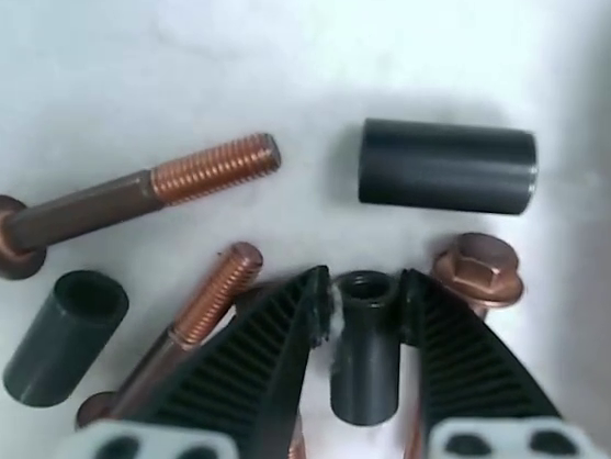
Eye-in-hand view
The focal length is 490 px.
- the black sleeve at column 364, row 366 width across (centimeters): 1.7
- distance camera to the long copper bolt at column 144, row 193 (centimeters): 11.4
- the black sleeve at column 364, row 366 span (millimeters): 42
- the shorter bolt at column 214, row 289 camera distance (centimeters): 12.7
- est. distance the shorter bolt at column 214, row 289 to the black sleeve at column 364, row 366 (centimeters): 4.3
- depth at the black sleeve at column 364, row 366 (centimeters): 12.7
